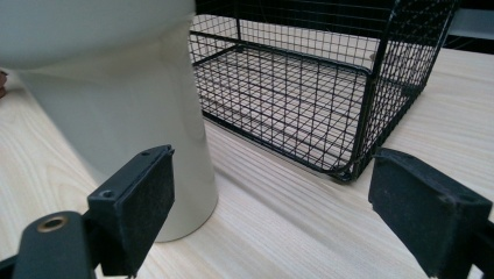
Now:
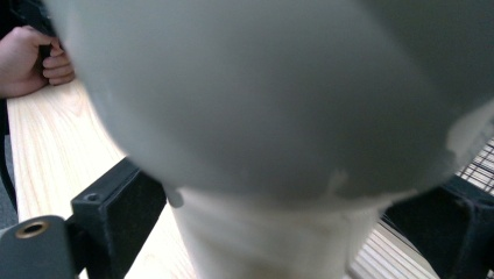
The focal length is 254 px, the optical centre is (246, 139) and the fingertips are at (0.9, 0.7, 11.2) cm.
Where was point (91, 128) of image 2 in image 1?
[26, 130]
